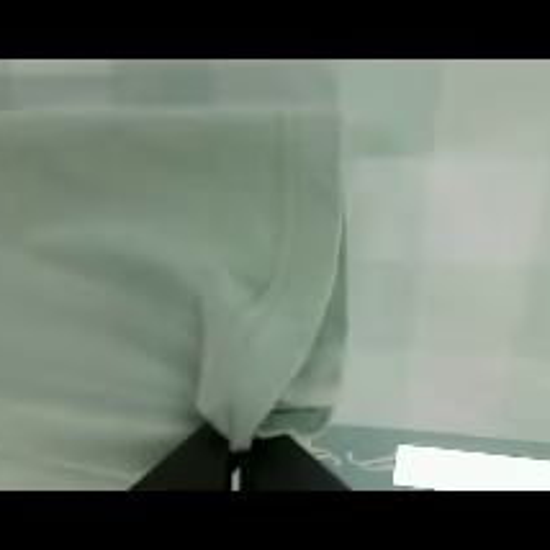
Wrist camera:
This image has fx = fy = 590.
The range from the camera to the surface at [75, 178] is 238 mm.
The surface at [75, 278] and the surface at [224, 134] sit about 89 mm from each other.
The estimated depth of the surface at [224, 134] from the camera is 228 mm.
The z-distance from the camera to the surface at [255, 430] is 169 mm.
